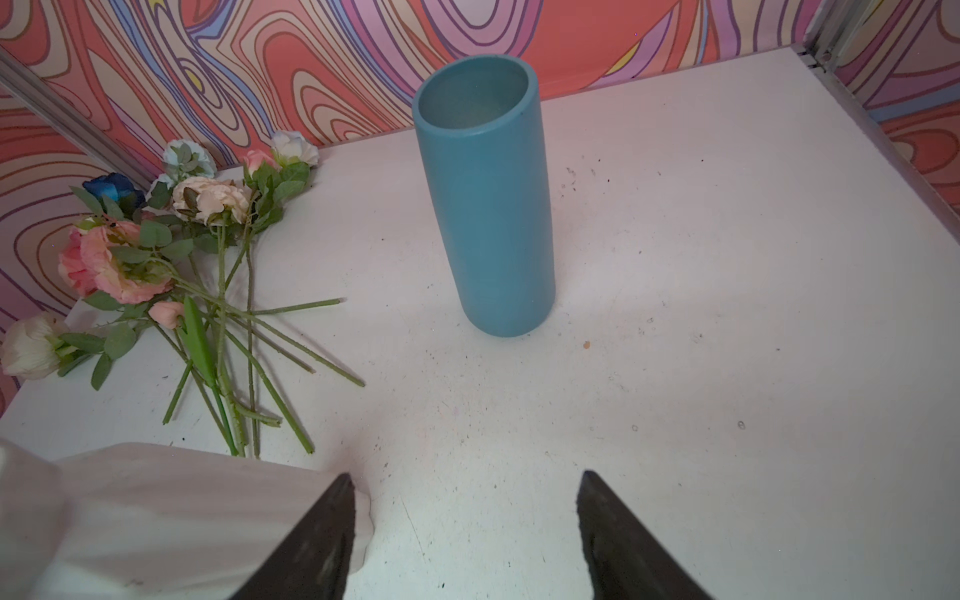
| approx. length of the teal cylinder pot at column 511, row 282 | 8.5 in |
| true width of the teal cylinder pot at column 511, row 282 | 3.1 in |
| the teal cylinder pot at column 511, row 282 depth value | 10.7 in |
